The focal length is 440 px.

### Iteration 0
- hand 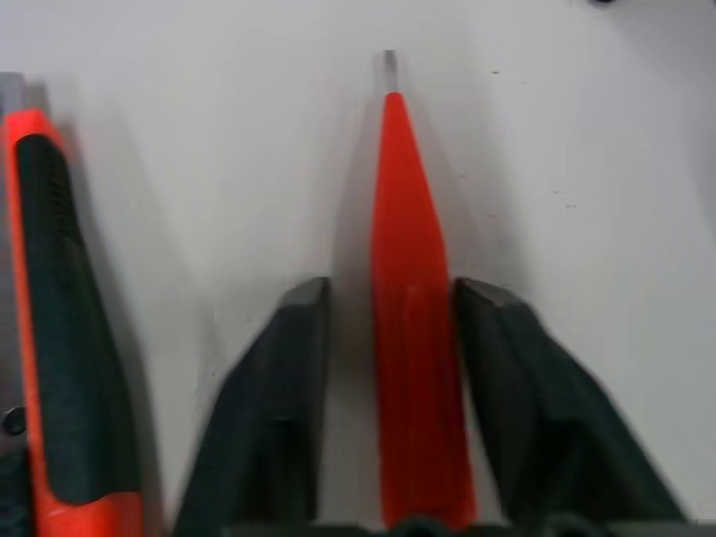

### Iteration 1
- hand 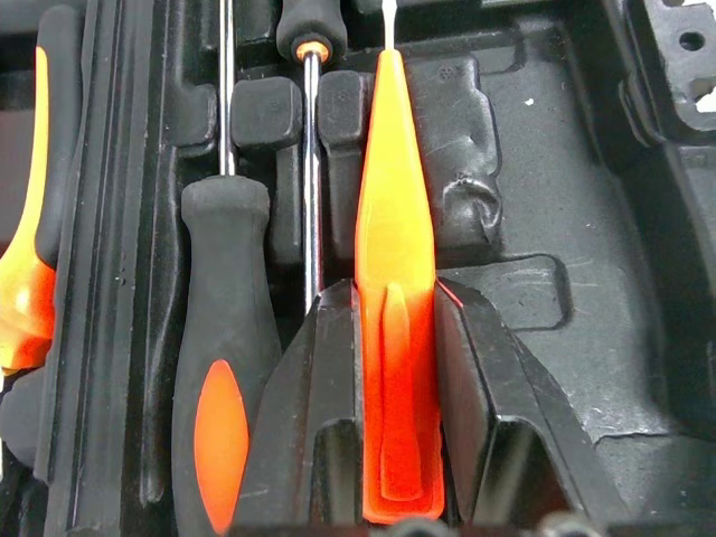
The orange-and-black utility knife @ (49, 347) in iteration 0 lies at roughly 84 millimetres from the camera.
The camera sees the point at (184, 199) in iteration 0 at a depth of 107 millimetres.
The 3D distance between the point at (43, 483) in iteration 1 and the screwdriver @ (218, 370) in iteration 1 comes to 53 millimetres.
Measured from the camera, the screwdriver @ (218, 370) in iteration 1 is 91 millimetres away.
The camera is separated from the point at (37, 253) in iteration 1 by 107 millimetres.
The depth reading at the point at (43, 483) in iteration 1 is 101 millimetres.
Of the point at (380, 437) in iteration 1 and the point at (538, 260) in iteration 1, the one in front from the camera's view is the point at (380, 437) in iteration 1.
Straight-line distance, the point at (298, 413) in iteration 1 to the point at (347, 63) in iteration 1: 108 millimetres.
